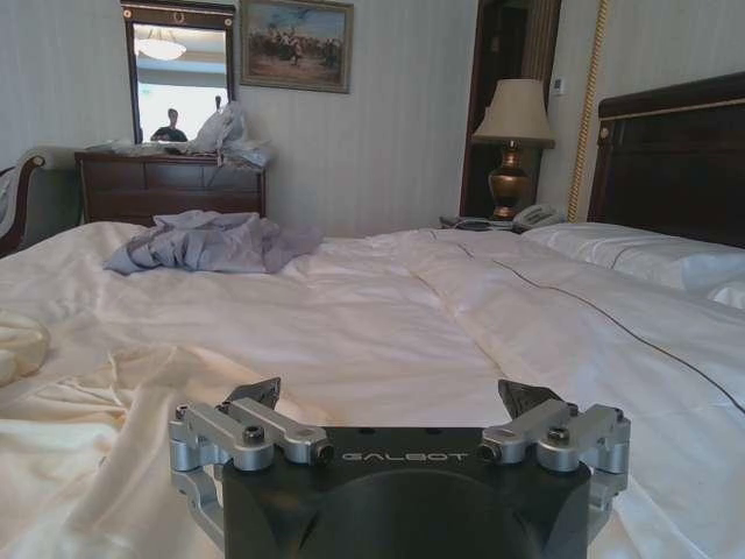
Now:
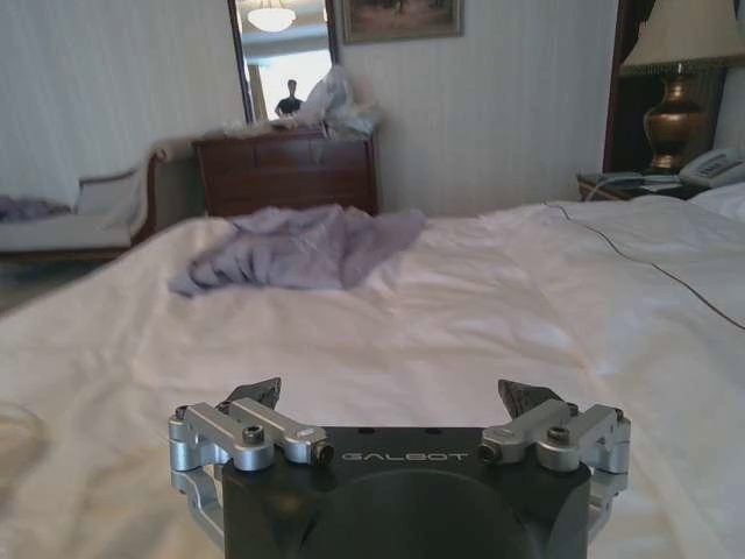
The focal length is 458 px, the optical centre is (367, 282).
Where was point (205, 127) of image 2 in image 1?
[87, 141]
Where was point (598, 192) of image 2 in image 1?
[456, 230]
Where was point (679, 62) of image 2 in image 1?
[511, 138]
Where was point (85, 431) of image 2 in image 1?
[80, 345]
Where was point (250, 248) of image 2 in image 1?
[186, 235]
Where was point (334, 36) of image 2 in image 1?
[232, 75]
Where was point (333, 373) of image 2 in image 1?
[278, 314]
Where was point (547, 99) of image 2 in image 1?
[416, 156]
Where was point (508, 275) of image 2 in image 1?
[394, 270]
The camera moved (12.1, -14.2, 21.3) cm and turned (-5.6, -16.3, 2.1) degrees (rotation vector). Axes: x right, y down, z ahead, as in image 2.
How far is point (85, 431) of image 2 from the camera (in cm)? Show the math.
In image 1: (80, 345)
Lens distortion: small
Corrected for the turn = (80, 345) rotated by (5.6, 16.3, -2.1) degrees = (241, 302)
Shift in x = 241 - 85 = 156 px
Pixels from centre = 241 - 367 = -126 px
Depth = (focal length * move right - pixels from centre * move ahead) / shift = (458 * 12.1 - (-126) * 21.3) / 156 = (5541.8 - (-2683.8)) / 156 = 8225.6 / 156 = 52.7 cm
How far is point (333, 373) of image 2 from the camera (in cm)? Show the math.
In image 1: (278, 314)
Lens distortion: small
Corrected for the turn = (278, 314) rotated by (5.6, 16.3, -2.1) degrees = (410, 270)
Shift in y = 270 - 373 = -103 px
Pixels from centre = 270 - 282 = -12 px
Depth = (focal length * move down - pixels from centre * move ahead) / shift = (458 * (-14.2) - (-12) * 21.3) / (-103) = (-6503.6 - (-255.6)) / (-103) = -6248 / (-103) = 60.7 cm
